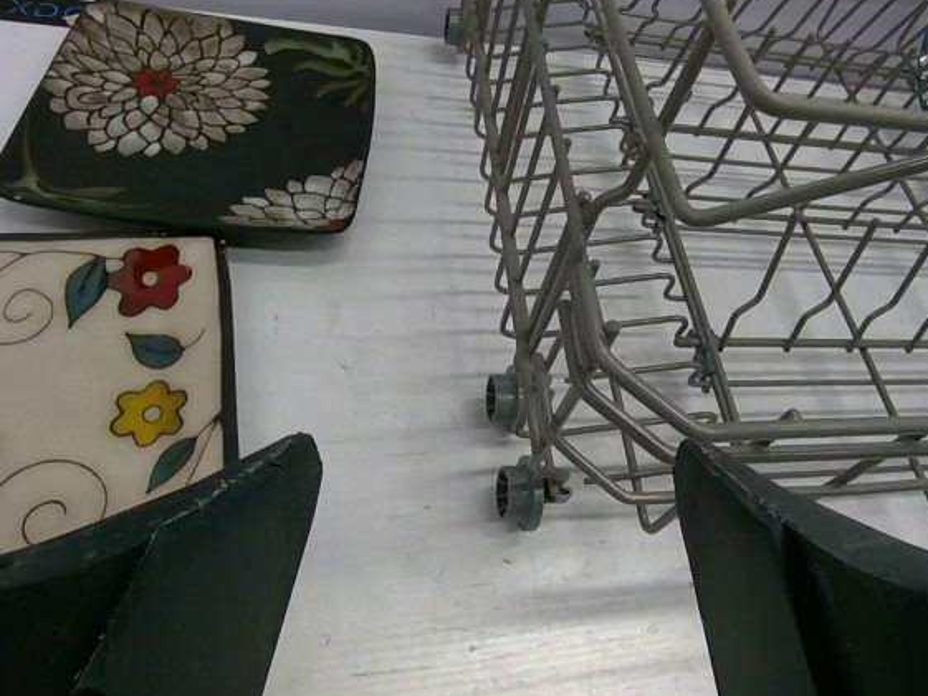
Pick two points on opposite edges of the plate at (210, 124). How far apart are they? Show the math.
Actual size ≈ 19.6 cm
Edge pixels: (33, 96), (368, 149)
Apparent size = √((368 − 33)² + (149 − 96)²) = 339 px
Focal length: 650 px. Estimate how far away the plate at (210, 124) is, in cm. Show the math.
Depth = focal length × actual size ÷ apparent size = 650 × 19.6 ÷ 339 = 37.6 cm
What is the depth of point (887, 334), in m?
0.435
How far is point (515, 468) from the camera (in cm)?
30.7
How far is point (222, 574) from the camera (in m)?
0.103
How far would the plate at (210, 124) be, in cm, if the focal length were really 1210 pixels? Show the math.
Depth = focal length × actual size ÷ apparent size = 1210 × 19.6 ÷ 339 = 70.0 cm
